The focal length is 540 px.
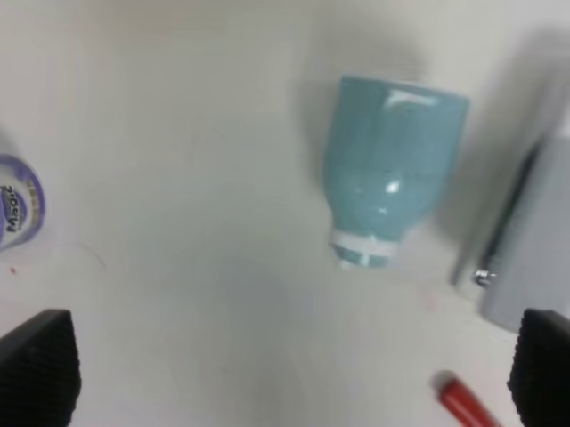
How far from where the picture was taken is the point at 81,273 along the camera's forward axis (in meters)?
0.36

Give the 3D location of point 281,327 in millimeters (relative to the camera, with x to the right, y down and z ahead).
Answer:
(-3, 70, 335)

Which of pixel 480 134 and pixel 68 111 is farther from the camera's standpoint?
pixel 68 111

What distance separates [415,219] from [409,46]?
0.340 ft

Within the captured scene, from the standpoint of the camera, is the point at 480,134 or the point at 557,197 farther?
the point at 480,134

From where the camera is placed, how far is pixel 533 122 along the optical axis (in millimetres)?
283

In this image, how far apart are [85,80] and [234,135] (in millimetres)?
101

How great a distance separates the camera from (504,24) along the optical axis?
27.7 centimetres

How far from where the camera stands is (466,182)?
296 mm

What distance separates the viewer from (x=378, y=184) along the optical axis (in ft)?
0.73

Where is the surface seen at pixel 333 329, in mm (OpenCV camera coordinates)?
(28, 69, 327)

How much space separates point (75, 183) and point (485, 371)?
0.27 m

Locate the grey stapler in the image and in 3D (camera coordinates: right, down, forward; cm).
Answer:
(535, 248), at (10.4, 1.4, 22.8)

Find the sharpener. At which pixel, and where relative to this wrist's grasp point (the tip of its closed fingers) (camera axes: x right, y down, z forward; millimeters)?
(389,165), offset (39, -50, 100)

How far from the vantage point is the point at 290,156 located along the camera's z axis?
0.31m

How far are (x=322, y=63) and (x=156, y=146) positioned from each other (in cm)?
11.3

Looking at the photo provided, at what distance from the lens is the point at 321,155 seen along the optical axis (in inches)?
12.21

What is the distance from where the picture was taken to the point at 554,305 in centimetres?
22.9
